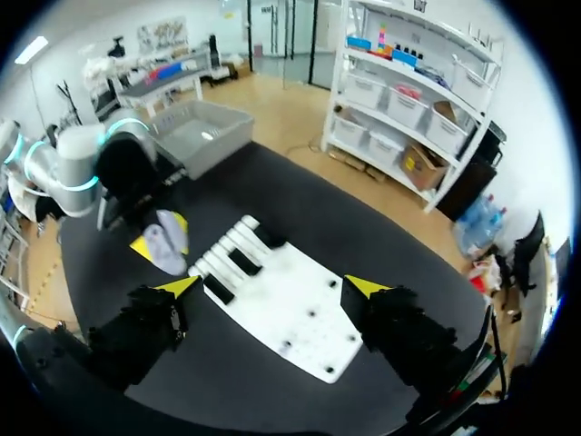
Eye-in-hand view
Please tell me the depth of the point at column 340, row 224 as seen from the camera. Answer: 36.4 cm
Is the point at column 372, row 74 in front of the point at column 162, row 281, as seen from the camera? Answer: no
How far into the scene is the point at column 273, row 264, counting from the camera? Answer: 30.8 cm
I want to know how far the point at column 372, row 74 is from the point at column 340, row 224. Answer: 151.7 cm
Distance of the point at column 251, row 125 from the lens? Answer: 47.8 cm
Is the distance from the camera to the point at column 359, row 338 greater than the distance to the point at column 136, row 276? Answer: no
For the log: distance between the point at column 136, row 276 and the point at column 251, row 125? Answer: 45.4 cm
